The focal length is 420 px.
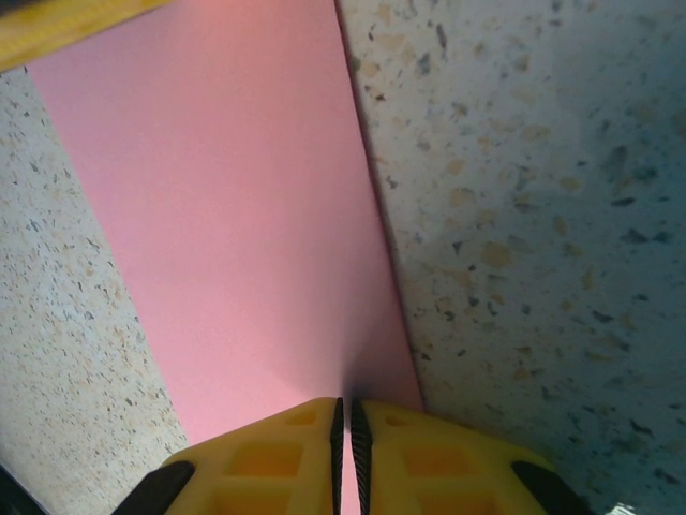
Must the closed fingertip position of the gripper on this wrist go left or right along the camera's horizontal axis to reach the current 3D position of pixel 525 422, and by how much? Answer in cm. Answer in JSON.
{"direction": "right", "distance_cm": 2.9}

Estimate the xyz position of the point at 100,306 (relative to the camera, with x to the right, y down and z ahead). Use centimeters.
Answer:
(-8.6, 1.6, 14.6)

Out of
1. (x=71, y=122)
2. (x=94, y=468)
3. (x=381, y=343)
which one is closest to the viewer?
(x=381, y=343)

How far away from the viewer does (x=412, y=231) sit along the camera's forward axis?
70 millimetres

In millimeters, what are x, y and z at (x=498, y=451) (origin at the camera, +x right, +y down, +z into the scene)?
(24, 30, 65)

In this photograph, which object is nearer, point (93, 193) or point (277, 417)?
point (277, 417)

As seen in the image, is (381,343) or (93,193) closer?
(381,343)

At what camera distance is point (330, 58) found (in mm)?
67

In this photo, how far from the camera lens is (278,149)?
0.079 meters

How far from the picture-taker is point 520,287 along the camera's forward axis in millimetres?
63

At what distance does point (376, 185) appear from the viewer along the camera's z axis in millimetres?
71

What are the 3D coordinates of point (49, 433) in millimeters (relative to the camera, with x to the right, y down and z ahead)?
(-171, 100, 242)

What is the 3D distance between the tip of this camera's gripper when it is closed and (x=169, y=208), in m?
0.067

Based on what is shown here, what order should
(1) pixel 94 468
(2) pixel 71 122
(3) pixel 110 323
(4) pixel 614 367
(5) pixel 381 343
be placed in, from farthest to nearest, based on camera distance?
(1) pixel 94 468 > (3) pixel 110 323 > (2) pixel 71 122 > (5) pixel 381 343 > (4) pixel 614 367

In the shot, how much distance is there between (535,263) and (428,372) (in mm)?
29

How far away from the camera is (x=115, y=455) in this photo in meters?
0.192

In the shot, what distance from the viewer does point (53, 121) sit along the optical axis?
0.120 metres

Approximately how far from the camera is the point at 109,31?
0.304 feet

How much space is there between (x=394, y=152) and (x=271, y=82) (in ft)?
0.088

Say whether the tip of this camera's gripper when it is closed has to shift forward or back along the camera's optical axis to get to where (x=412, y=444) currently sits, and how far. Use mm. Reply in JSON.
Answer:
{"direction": "back", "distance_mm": 24}

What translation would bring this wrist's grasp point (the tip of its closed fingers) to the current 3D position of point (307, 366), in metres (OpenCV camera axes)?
(-0.010, -0.011, 0.004)

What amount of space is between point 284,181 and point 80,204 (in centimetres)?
8.4

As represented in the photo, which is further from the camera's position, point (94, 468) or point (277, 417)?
point (94, 468)

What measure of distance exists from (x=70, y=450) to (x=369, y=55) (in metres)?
0.267

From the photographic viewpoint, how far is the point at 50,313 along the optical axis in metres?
0.174

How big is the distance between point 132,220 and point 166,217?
16mm

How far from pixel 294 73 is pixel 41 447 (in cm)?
30.8
